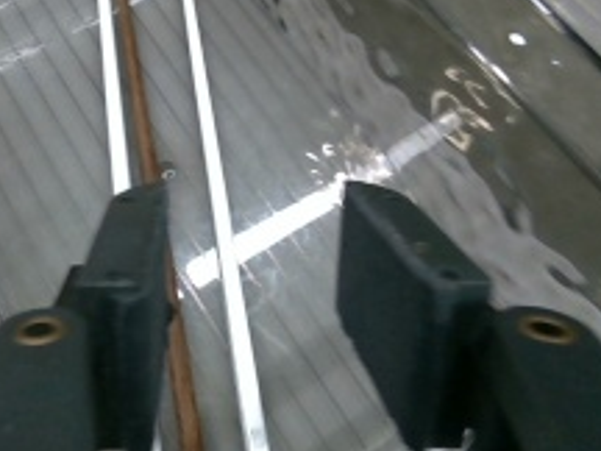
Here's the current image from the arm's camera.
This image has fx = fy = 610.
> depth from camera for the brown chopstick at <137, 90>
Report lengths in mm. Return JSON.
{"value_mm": 232}
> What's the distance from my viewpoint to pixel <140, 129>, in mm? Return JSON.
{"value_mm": 227}
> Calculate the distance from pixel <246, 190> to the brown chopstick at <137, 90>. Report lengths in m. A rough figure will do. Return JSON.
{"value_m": 0.06}
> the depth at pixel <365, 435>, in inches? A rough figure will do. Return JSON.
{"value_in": 8}
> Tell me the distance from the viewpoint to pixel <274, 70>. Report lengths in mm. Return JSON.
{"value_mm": 244}
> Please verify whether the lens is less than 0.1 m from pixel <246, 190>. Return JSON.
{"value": false}
